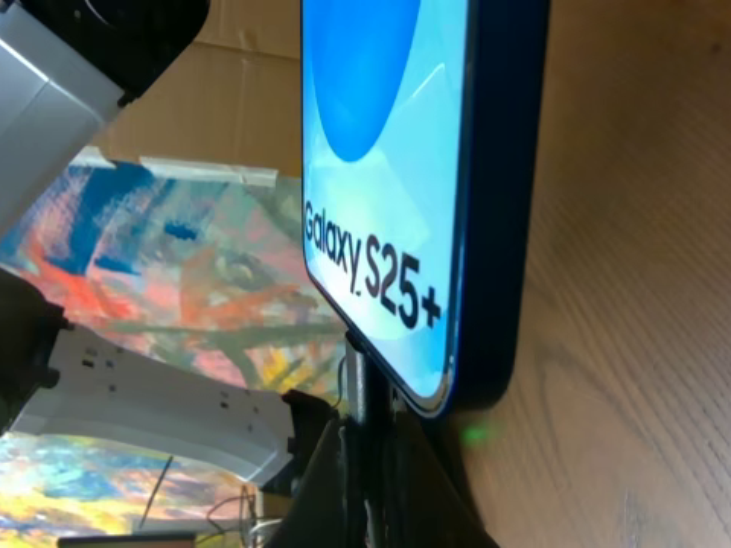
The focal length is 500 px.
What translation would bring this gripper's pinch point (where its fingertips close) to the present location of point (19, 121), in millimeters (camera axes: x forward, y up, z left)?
(106, 98, 142)

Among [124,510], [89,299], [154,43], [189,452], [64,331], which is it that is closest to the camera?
[154,43]

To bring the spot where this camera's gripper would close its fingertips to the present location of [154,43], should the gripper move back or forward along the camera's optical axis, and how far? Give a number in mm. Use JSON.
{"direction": "forward", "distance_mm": 101}

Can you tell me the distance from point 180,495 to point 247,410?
5.063 ft

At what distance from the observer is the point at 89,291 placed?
1036 mm

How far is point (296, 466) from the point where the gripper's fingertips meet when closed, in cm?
35.0

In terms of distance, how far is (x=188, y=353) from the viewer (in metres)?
1.217

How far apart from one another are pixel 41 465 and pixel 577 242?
5.662 ft

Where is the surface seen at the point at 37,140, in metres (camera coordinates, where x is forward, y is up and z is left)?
(0.208, 0.057, 0.141)

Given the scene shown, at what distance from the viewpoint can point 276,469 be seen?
0.407 m

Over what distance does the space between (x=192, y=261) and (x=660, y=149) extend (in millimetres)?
917

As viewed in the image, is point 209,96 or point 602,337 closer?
point 602,337

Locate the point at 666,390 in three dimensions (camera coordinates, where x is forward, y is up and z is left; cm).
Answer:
(26.1, -6.1, -15.8)

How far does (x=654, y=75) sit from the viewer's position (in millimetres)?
275

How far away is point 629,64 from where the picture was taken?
11.43 inches

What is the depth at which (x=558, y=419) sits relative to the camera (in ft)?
1.100

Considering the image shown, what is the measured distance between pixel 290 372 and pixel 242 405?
94.3cm

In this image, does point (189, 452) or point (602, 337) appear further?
point (189, 452)

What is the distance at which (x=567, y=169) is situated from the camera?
33.7 cm

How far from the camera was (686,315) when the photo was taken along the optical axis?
0.825 feet

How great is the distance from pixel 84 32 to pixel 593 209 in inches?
11.32

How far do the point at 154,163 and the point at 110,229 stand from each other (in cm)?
18.9

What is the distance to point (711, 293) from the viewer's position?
0.786ft

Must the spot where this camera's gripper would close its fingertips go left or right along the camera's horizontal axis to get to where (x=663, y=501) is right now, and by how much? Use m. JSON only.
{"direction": "right", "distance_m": 0.157}

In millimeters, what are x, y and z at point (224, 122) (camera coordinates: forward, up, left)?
(814, 252, 234)

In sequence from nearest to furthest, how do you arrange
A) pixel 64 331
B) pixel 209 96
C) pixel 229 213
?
pixel 64 331 < pixel 209 96 < pixel 229 213
